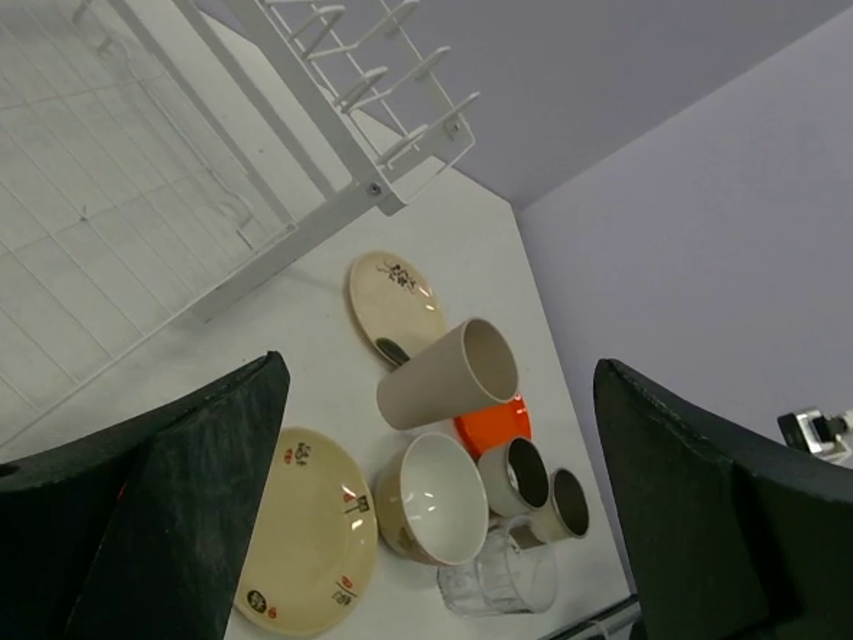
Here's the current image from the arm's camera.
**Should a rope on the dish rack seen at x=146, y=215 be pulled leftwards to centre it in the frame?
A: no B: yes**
A

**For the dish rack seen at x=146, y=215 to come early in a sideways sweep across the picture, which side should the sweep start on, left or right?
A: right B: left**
B

